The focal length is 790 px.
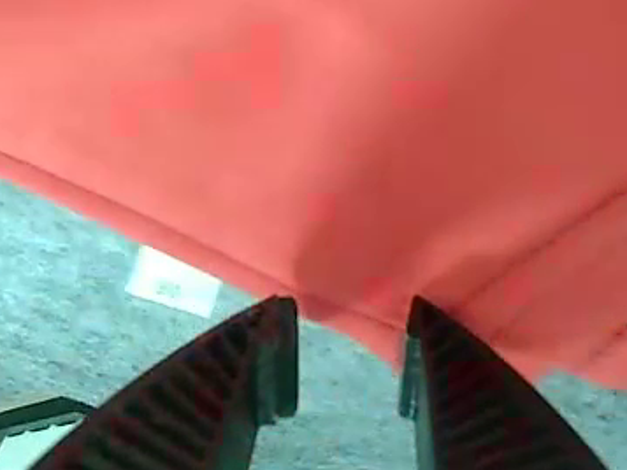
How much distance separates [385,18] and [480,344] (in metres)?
0.05

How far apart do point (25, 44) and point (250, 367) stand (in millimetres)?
61

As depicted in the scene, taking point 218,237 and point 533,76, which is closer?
point 533,76

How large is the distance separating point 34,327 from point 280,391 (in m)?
0.10

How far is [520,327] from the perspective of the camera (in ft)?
0.45

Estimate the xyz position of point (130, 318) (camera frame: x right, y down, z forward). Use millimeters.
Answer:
(-43, 19, 189)

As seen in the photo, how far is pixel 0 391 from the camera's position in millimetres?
245

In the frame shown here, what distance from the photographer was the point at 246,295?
0.17 meters

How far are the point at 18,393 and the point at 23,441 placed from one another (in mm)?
29

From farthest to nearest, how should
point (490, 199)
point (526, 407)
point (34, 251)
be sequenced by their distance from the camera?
1. point (34, 251)
2. point (490, 199)
3. point (526, 407)

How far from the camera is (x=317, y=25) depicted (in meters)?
0.11

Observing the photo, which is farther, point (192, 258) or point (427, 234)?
point (192, 258)

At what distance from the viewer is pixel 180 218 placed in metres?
0.15

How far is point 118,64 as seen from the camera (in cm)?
12.4

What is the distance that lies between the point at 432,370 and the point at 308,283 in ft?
0.13

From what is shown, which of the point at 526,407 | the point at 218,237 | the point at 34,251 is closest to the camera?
the point at 526,407

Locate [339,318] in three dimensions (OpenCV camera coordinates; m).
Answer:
(0.005, 0.016, 0.153)

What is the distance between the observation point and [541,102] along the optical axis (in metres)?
0.11

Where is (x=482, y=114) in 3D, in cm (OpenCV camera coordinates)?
(2.5, -1.8, 11.6)

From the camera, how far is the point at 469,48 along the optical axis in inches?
4.22

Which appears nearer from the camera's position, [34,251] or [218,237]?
[218,237]

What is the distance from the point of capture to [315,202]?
0.440 feet

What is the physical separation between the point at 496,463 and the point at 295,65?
0.06m
